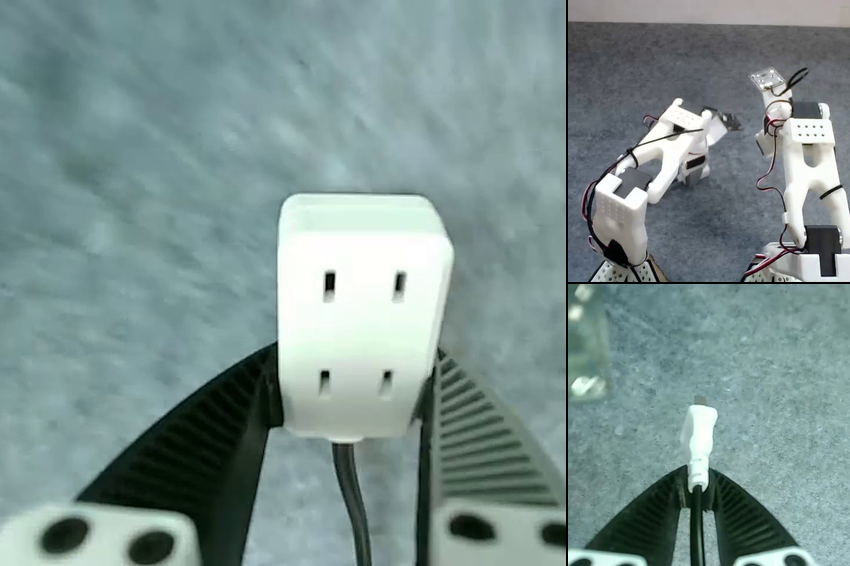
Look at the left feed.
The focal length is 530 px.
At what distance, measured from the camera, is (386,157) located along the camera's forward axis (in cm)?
9.6

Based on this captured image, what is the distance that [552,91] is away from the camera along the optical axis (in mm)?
90

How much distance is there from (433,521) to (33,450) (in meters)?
0.103

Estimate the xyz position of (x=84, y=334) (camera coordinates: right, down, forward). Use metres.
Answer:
(-0.042, 0.011, 0.115)

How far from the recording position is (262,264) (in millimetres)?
108

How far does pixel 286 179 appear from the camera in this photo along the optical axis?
9.7 centimetres

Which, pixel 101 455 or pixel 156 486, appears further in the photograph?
pixel 101 455

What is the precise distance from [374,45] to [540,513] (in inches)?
2.95

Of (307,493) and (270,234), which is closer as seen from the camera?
(270,234)

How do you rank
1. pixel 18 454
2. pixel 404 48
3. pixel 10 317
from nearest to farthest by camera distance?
pixel 404 48 → pixel 10 317 → pixel 18 454

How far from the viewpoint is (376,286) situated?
0.094m

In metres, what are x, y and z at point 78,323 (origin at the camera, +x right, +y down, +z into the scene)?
(-0.042, 0.008, 0.114)

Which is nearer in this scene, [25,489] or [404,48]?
[404,48]

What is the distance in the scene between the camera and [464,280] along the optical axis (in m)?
0.113

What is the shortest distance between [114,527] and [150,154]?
59 mm

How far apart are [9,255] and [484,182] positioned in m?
0.090

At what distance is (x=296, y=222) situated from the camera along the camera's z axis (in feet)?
0.302

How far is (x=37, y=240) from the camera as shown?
10.2cm

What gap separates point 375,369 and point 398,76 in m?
0.055

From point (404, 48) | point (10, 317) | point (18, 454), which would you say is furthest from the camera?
point (18, 454)

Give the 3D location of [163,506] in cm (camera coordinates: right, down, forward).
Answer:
(-1.8, 3.4, 8.3)

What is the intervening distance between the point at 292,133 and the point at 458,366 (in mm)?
58

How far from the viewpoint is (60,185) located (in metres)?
0.096
